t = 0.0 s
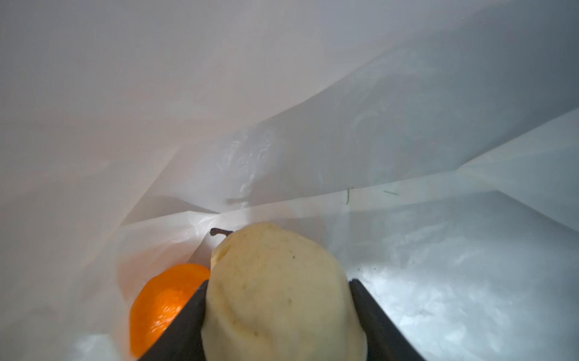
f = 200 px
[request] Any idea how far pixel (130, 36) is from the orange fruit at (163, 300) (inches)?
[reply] 8 inches
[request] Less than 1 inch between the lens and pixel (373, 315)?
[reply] no
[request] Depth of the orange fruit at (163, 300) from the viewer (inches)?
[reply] 4 inches
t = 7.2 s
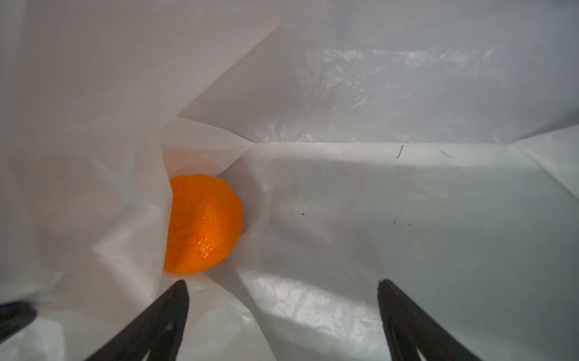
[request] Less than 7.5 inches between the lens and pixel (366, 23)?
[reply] yes
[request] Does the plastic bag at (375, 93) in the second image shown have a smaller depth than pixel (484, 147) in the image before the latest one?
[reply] no
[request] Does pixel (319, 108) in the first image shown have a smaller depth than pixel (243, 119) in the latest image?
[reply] yes
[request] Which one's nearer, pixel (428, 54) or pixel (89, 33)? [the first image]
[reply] pixel (428, 54)
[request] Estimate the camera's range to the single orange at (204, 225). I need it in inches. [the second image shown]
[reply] 5 inches
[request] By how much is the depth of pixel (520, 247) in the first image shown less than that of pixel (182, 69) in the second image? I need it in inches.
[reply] 3 inches
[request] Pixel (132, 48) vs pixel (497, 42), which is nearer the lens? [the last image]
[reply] pixel (497, 42)
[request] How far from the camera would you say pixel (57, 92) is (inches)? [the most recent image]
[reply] 9 inches
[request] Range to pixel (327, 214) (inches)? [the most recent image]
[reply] 6 inches
